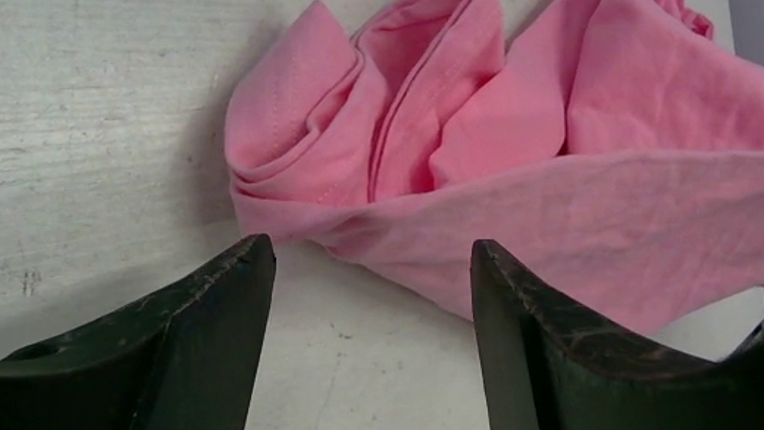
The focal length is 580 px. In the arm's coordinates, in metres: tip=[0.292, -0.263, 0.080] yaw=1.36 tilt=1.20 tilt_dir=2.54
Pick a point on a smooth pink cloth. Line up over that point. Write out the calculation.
Smooth pink cloth: at (663, 176)
Going straight down, the gripper lands at: (238, 255)
Offset right in the image ≈ 0.125 m
Offset up in the image ≈ 0.031 m
Image right, in the arm's axes = (cos(yaw), sin(yaw)) = (cos(1.36), sin(1.36)) = (0.209, 0.978)
Image up, in the arm's axes = (-sin(yaw), cos(yaw)) = (-0.978, 0.209)
Move = offset right × image right + offset up × image up = 0.125 × (0.209, 0.978) + 0.031 × (-0.978, 0.209) = (-0.004, 0.129) m
New position = tip + move = (0.292, -0.263) + (-0.004, 0.129) = (0.288, -0.134) m
Distance to move = √((-0.004)² + 0.129²) = 0.129 m
Already lined up (within 0.02 m)? 0.129 ≥ 0.02, so no
